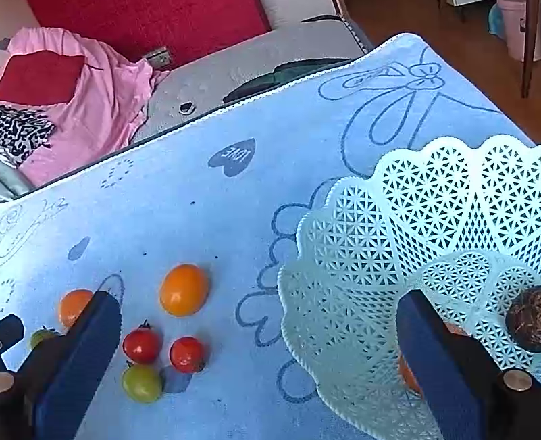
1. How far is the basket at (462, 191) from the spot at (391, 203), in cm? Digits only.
5.3
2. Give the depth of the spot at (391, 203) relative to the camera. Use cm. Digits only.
27.6
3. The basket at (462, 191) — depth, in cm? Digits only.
26.9
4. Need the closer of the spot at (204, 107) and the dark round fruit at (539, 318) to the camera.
dark round fruit at (539, 318)
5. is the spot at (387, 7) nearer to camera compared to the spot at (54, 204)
No.
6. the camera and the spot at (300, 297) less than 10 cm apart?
No.
